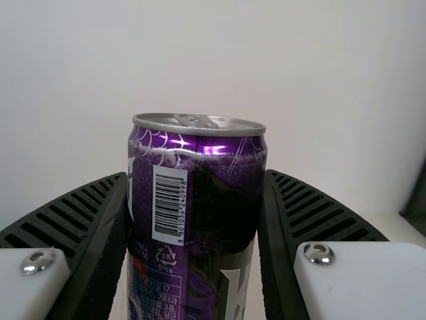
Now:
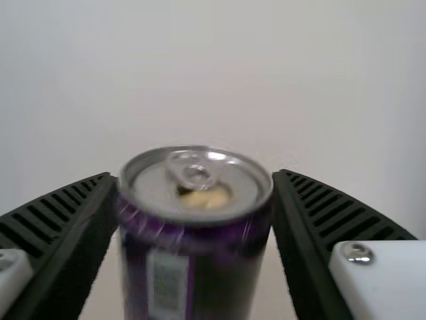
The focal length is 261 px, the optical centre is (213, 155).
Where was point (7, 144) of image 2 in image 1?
[42, 148]
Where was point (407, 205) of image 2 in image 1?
[374, 181]
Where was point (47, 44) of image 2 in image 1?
[69, 67]
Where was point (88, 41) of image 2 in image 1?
[101, 63]
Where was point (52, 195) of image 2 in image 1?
on the gripper
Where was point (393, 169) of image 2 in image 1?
[361, 152]
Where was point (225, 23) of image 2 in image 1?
[212, 41]
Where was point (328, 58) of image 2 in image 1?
[300, 64]
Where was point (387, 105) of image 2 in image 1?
[352, 99]
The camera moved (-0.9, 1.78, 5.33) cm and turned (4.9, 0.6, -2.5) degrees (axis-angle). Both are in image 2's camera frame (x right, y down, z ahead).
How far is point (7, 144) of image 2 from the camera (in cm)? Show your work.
Same point in image 1: (42, 148)
Lens distortion: small
Corrected for the turn = (42, 148) rotated by (-4.9, -0.6, 2.5) degrees = (38, 163)
Parallax in x = 38 - 7 = 31 px
Pixels from centre = 38 - 213 = -175 px
Depth = (focal length · move right - pixels from centre · move ahead) / parallax = (261 · (-0.9) - (-175) · 5.33) / 31 = (-234.9 - (-932.75)) / 31 = 697.85 / 31 = 22.5 cm
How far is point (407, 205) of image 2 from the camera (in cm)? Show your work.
Same point in image 1: (374, 181)
Lens distortion: small
Corrected for the turn = (374, 181) rotated by (-4.9, -0.6, 2.5) degrees = (371, 211)
Parallax in x = 371 - 407 = -36 px
Pixels from centre = 371 - 213 = 158 px
Depth = (focal length · move right - pixels from centre · move ahead) / parallax = (261 · (-0.9) - 158 · 5.33) / (-36) = (-234.9 - 842.14) / (-36) = -1077.04 / (-36) = 29.9 cm
